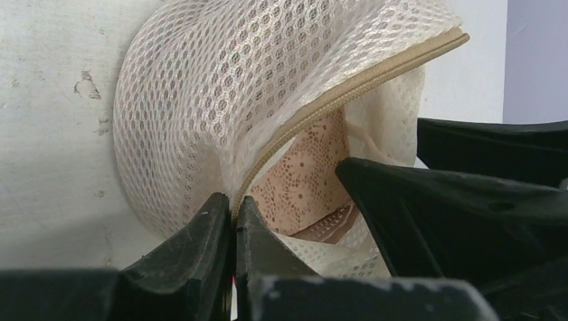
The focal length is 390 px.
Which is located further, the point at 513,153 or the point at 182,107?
the point at 513,153

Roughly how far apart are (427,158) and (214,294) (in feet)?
0.642

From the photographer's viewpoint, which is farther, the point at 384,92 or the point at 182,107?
the point at 384,92

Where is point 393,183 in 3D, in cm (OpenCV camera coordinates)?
(5.1, 1.1, 18.9)

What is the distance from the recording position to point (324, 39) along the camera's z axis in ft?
0.454

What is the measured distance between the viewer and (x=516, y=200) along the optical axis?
160 mm

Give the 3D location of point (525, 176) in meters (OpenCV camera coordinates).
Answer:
(0.132, 0.009, 0.226)

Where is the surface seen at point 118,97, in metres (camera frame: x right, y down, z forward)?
(-0.081, -0.031, 0.183)

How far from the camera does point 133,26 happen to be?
19.1 cm

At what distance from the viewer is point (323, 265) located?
20.2 centimetres

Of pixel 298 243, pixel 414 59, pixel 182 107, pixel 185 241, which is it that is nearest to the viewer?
pixel 185 241

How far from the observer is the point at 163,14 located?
19.3cm

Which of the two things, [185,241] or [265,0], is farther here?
[265,0]

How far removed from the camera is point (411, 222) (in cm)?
18.7

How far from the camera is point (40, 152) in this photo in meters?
0.163

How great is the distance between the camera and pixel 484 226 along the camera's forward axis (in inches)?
6.44

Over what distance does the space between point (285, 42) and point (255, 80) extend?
17mm

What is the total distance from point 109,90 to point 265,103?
90 mm

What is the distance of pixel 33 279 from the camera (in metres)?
0.032

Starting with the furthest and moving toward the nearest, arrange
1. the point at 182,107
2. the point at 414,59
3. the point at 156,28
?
the point at 156,28
the point at 182,107
the point at 414,59

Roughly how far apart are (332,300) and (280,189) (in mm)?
199

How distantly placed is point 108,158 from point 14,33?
0.222 ft

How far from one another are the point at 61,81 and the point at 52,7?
33 mm
